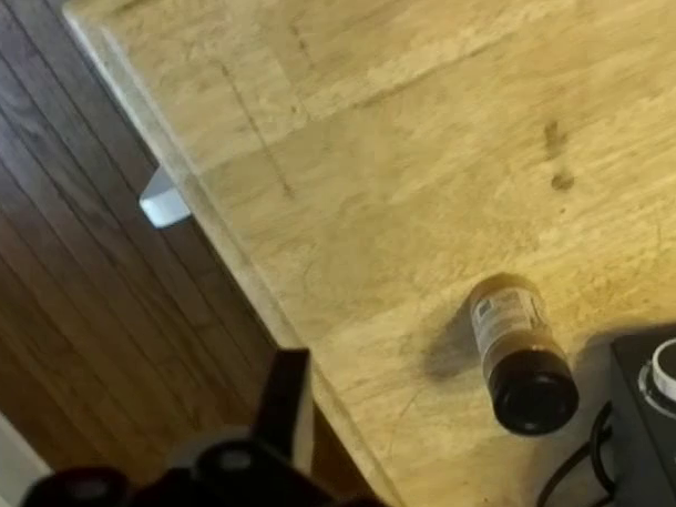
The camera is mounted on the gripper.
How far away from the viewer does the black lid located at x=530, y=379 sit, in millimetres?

403

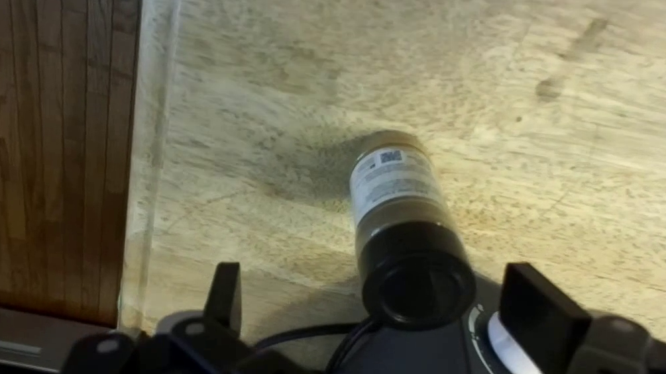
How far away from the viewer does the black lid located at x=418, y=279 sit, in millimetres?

181

